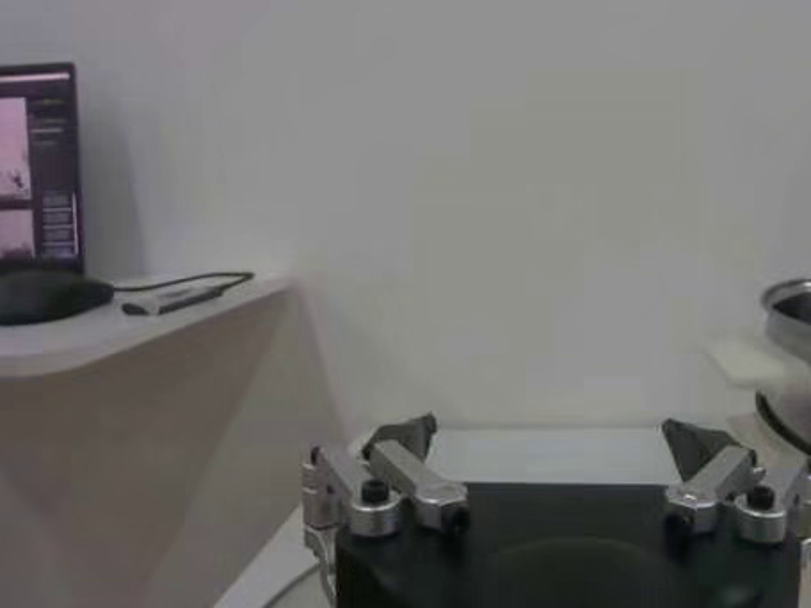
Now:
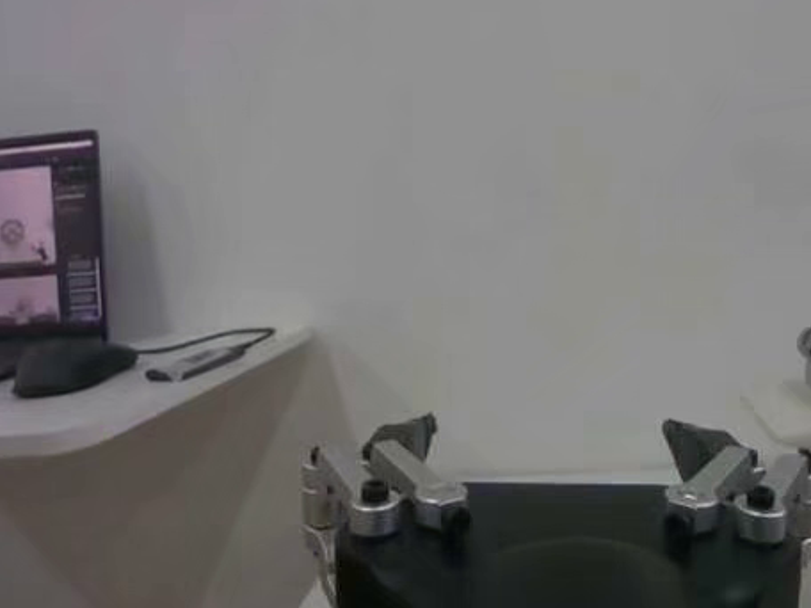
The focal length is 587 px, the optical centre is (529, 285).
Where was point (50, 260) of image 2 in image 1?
[25, 194]
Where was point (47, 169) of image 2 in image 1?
[21, 101]
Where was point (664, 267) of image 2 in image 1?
[643, 229]
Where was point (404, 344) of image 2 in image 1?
[383, 294]
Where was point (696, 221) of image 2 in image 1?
[676, 184]
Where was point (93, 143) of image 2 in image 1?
[70, 76]
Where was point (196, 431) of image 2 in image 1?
[173, 373]
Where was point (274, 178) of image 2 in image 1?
[257, 122]
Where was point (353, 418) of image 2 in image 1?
[328, 362]
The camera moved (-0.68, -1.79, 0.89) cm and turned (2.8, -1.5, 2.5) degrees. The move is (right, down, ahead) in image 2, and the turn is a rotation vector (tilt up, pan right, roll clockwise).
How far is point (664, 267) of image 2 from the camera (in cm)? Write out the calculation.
Match in image 1: (643, 229)
Lens distortion: small
Without the rotation = (643, 229) rotated by (-2.8, 1.5, -2.5) degrees = (657, 252)
Disparity in y = 252 - 267 = -15 px
Pixels from centre = 252 - 285 = -33 px
Depth = (focal length × move down - pixels from centre × move ahead) / disparity = (587 × (-1.79) - (-33) × 0.89) / (-15) = (-1050.73 - (-29.37)) / (-15) = -1021.36 / (-15) = 68.1 cm
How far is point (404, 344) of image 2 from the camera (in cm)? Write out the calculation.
Match in image 1: (383, 294)
Lens distortion: small
Without the rotation = (383, 294) rotated by (-2.8, 1.5, -2.5) degrees = (400, 329)
Disparity in y = 329 - 344 = -15 px
Pixels from centre = 329 - 285 = 44 px
Depth = (focal length × move down - pixels from centre × move ahead) / disparity = (587 × (-1.79) - 44 × 0.89) / (-15) = (-1050.73 - 39.16) / (-15) = -1089.89 / (-15) = 72.7 cm
